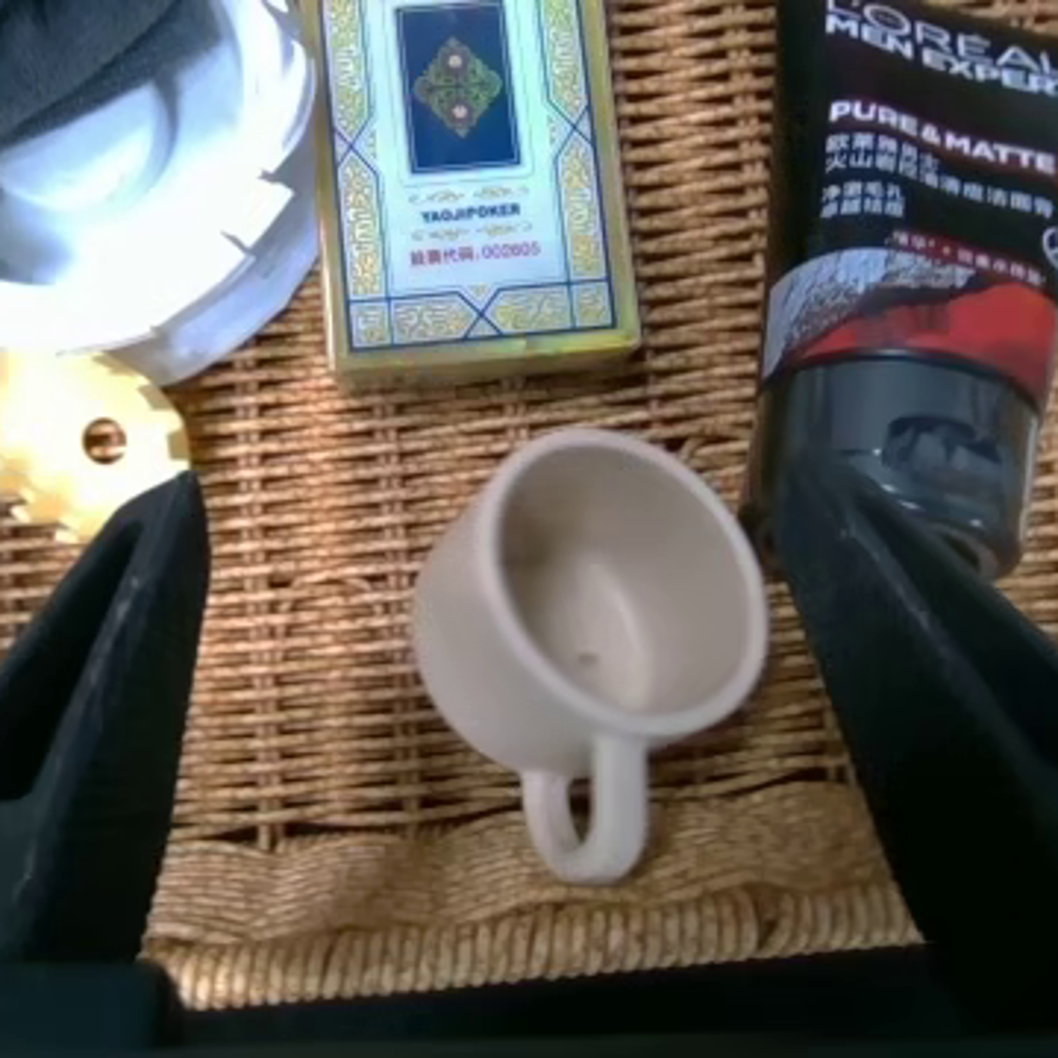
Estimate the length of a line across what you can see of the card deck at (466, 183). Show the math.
Actual size ≈ 6.1 cm
Edges: (317, 195), (619, 171)
Size in pixels = √((619 - 317)² + (195 - 171)²) = 303 px
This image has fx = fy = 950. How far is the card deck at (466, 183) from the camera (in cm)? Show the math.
Depth = focal length × actual size / size in pixels = 950 × 6.1 / 303 = 19.1 cm
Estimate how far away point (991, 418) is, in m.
0.16
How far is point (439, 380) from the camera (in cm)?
20.1
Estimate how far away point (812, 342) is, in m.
0.17
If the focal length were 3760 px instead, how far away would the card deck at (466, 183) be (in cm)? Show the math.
Depth = focal length × actual size / size in pixels = 3760 × 6.1 / 303 = 75.7 cm
